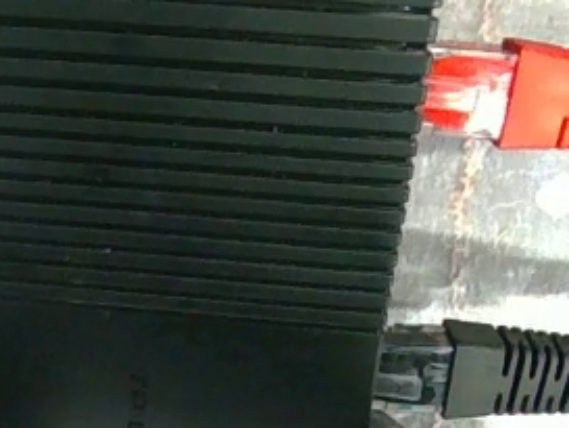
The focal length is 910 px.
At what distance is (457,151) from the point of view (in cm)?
16.3

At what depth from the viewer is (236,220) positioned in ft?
0.40

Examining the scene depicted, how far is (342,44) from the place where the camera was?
0.376 feet

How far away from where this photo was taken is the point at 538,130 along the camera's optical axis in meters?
0.13

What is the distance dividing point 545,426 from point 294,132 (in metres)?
0.09

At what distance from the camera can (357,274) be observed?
123mm

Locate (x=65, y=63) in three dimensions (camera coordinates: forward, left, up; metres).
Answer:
(0.114, 0.028, 0.019)

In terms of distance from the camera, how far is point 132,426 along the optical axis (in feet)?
0.42

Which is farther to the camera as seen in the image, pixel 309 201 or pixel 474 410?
pixel 474 410

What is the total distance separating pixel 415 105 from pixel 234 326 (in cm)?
3.8

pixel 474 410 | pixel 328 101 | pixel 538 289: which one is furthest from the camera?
pixel 538 289

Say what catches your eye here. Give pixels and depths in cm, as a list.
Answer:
- black plug (495, 370): 14.0 cm
- black ribbed switch (169, 335): 12.5 cm
- red plug (547, 97): 12.7 cm

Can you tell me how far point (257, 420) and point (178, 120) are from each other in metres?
0.04

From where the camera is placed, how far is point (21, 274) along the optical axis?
122 millimetres

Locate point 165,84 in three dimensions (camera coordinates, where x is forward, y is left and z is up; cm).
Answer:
(11.5, 1.5, 1.6)

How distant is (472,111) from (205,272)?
4.2cm

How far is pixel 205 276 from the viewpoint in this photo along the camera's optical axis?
12.3 centimetres
